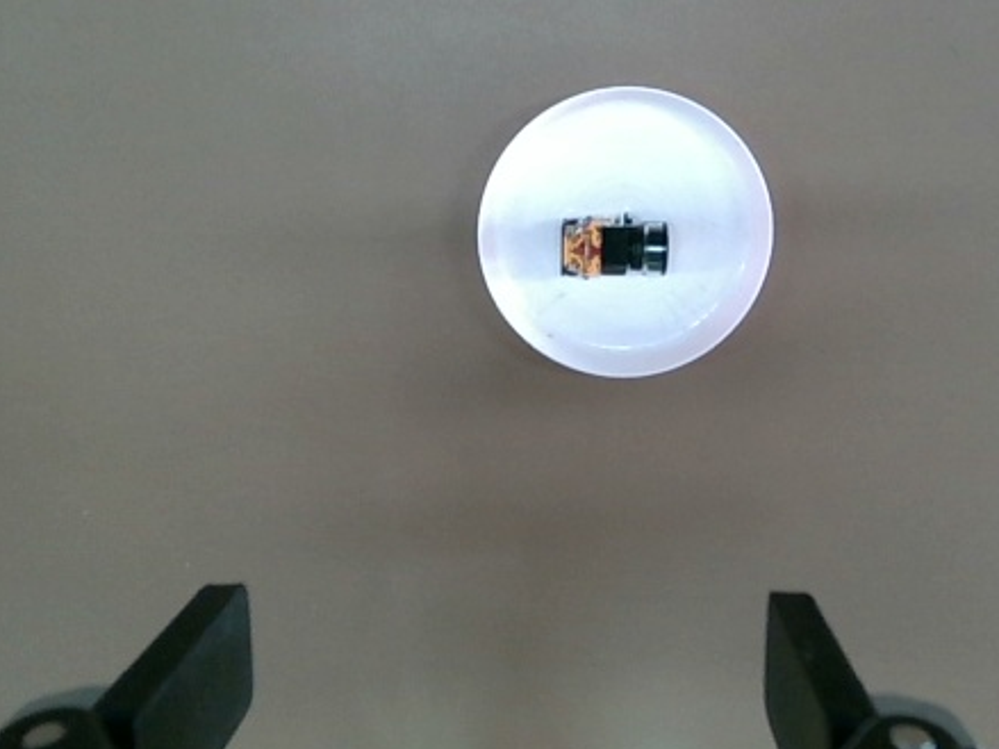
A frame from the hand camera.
### Tell me how wide the small white plate is.
(A) 3.4 inches
(B) 1.6 inches
(C) 7.3 inches
C

### Depth of the orange switch from the viewer?
(A) 11.2 inches
(B) 5.9 inches
(C) 21.4 inches
C

